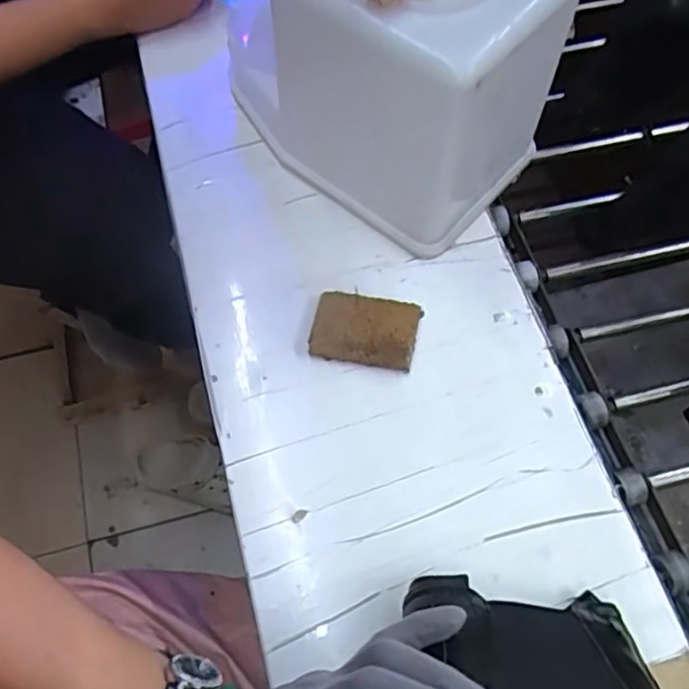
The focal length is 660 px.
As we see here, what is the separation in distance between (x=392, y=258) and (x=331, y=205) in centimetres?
6.8

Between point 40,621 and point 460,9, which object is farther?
point 460,9

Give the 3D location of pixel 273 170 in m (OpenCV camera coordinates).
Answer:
(-0.058, -0.143, 0.547)

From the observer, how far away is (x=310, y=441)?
434 mm

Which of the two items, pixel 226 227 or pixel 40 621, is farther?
pixel 226 227

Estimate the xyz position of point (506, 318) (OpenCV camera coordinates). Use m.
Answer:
(0.115, -0.018, 0.474)

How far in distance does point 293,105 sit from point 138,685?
0.403 metres

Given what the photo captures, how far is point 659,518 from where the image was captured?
1.482 feet

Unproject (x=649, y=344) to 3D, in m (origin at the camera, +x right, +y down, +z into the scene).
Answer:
(0.322, 0.000, 0.706)

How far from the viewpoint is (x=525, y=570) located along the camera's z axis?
39.8 centimetres

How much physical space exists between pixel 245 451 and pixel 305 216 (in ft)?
0.641

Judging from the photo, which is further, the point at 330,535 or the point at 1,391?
the point at 1,391

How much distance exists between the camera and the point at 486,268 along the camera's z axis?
1.621 feet

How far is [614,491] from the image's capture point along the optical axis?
424 mm

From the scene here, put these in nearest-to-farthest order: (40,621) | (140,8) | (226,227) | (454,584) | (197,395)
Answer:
(40,621), (454,584), (226,227), (140,8), (197,395)

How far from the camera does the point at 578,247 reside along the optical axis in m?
0.555

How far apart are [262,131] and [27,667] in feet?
1.360

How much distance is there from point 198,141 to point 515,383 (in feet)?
1.068

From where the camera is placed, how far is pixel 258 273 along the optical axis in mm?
496

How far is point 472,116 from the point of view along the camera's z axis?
401 millimetres

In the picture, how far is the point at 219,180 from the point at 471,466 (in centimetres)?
30.3

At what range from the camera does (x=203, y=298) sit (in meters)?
0.489

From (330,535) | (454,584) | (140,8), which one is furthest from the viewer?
(140,8)
